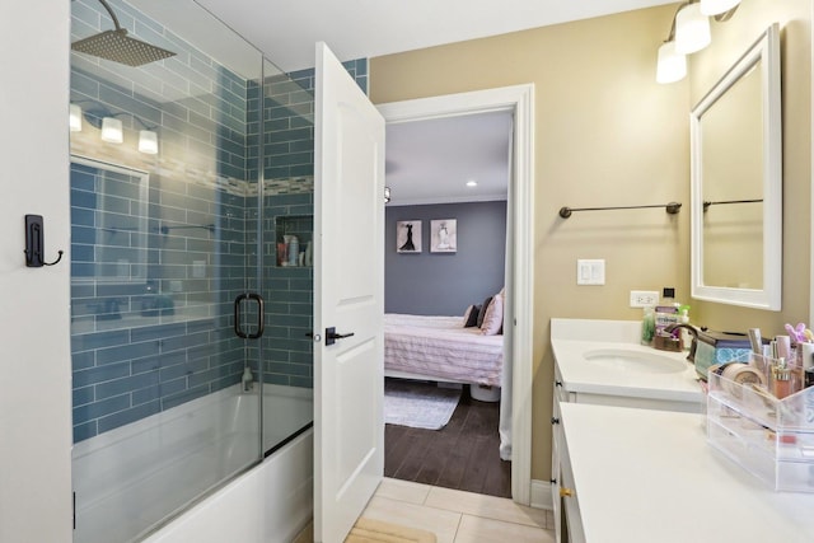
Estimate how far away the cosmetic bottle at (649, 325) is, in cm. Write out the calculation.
Edges: (649, 306), (647, 345)
Physical size: about 18.1 cm
Size in the image = sqrt((649 - 647)^2 + (345 - 306)^2) = 39 px
Focal length: about 360 px
Depth = focal length * physical size / size in the image = 360 * 18.1 / 39 = 167.1 cm
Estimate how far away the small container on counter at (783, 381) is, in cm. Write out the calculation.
Edges: (780, 358), (783, 398)
Physical size: about 7.9 cm
Size in the image = sqrt((783 - 780)^2 + (398 - 358)^2) = 40 px
Depth = focal length * physical size / size in the image = 360 * 7.9 / 40 = 71.1 cm
